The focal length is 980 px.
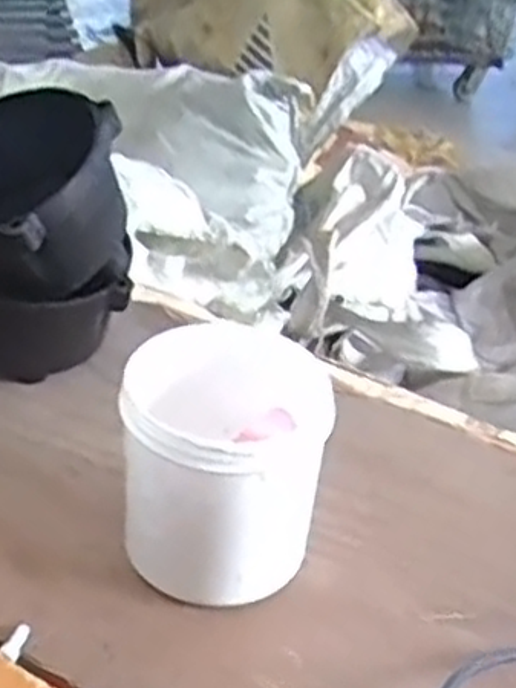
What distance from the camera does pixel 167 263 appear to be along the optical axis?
0.866 metres

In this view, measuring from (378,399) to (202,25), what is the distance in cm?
164.5

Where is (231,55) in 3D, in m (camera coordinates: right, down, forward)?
(-0.055, -0.577, 2.072)

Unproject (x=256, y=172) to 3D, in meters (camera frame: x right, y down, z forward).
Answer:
(-0.004, -0.279, 1.666)

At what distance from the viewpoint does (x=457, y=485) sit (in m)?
0.562

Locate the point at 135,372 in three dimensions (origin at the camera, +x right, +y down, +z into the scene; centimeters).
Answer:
(-5.5, 1.3, 43.8)

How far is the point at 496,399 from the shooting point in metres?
1.447

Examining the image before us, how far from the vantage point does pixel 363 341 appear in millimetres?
1663

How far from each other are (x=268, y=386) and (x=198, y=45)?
5.789ft

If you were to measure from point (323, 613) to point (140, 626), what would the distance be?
0.299ft

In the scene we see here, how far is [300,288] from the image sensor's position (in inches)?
65.16

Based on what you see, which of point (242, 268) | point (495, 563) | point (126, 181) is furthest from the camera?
point (242, 268)

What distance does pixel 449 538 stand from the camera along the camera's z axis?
0.527 m

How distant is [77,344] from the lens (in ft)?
1.965

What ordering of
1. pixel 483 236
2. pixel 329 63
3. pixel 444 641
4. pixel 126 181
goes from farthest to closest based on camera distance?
pixel 483 236, pixel 329 63, pixel 126 181, pixel 444 641

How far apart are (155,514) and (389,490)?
168 mm

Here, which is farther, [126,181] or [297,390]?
[126,181]

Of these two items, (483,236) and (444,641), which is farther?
(483,236)

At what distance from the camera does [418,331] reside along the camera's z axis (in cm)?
155.8

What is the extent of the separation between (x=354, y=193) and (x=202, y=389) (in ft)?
4.824

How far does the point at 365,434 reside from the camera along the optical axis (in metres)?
0.602

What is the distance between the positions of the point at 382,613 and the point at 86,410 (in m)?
0.224

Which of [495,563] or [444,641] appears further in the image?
[495,563]
